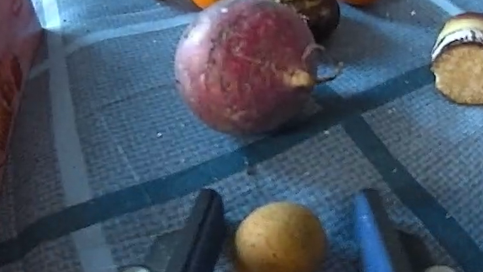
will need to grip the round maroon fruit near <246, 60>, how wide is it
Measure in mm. around 45 mm
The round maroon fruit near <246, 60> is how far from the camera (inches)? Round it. around 5 in
